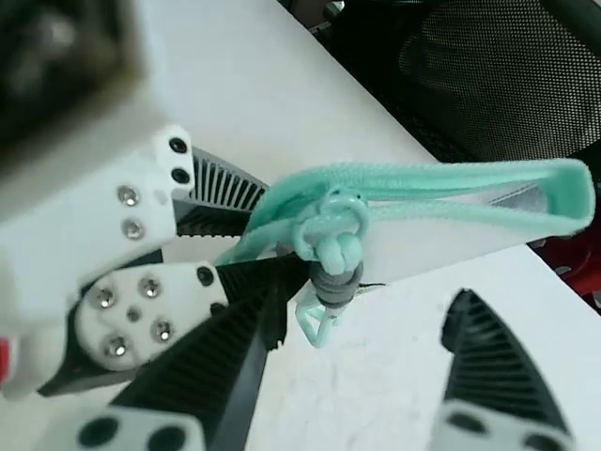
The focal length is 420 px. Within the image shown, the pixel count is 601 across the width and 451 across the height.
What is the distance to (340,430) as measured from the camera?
0.335m

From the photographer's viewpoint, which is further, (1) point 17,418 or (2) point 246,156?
(2) point 246,156

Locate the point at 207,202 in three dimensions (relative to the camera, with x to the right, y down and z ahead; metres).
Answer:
(-0.044, -0.010, 0.180)

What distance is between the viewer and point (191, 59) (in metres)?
0.406

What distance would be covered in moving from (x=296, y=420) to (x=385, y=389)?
8.6 centimetres

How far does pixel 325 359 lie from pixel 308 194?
9.26 inches

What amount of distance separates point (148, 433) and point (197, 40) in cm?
41.8

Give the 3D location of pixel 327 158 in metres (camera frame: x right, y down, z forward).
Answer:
(0.017, -0.067, 0.422)

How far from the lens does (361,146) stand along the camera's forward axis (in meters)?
0.450

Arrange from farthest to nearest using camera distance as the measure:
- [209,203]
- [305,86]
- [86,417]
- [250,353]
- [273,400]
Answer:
[305,86] > [273,400] > [209,203] > [250,353] > [86,417]

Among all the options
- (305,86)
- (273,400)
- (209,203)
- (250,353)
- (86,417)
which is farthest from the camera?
(305,86)

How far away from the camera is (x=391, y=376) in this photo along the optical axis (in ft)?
1.230

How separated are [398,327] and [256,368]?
0.312 metres

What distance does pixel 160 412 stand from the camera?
83mm

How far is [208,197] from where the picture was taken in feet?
0.593

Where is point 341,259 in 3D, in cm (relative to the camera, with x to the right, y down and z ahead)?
(1.1, 1.2, 14.3)

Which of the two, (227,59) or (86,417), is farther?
(227,59)

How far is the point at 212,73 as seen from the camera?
1.341 ft

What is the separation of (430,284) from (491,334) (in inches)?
14.05

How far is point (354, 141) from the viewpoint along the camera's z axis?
1.474 feet

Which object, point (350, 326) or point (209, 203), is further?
point (350, 326)

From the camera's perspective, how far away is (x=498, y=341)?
0.329 ft

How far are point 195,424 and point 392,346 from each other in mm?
336
